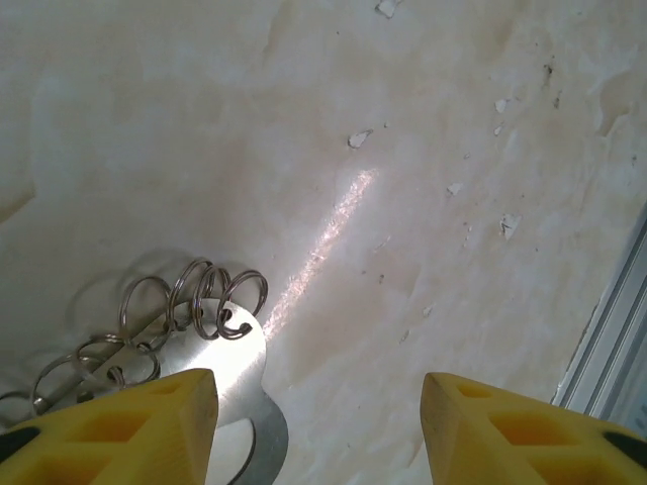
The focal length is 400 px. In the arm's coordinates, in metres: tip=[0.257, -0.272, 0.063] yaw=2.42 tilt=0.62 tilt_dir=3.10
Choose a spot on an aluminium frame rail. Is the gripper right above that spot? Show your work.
Aluminium frame rail: at (613, 322)
Spot straight below the gripper: (248, 334)
Error right in the image ≈ 0.245 m
Error up in the image ≈ -0.027 m (measured parallel to the ground, though from here the point appears above the landing spot)
Image right, in the arm's axes = (cos(yaw), sin(yaw)) = (cos(2.42), sin(2.42)) = (-0.751, 0.661)
Image up, in the arm's axes = (-sin(yaw), cos(yaw)) = (-0.661, -0.751)
Move = error right × image right + error up × image up = 0.245 × (-0.751, 0.661) + (-0.027) × (-0.661, -0.751) = (-0.166, 0.182) m
Goal = tip + move = (0.257, -0.272) + (-0.166, 0.182) = (0.091, -0.090) m
Length of the move = √((-0.166)² + 0.182²) = 0.246 m
Lined up (within 0.02 m)? 0.246 ≥ 0.02, so no
